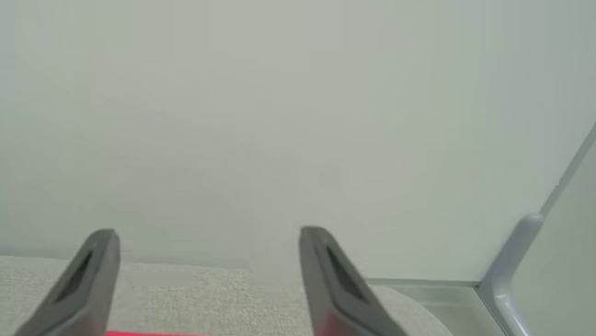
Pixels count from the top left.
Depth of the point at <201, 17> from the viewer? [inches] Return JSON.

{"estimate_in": 22.1}

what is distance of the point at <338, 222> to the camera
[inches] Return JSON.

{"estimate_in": 30.8}

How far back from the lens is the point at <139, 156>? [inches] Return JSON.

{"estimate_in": 24.9}

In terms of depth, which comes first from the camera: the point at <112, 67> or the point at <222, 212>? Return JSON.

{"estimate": "point at <112, 67>"}

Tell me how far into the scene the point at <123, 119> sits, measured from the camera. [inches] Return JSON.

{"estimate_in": 23.6}

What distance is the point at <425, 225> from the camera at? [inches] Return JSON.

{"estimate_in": 32.9}

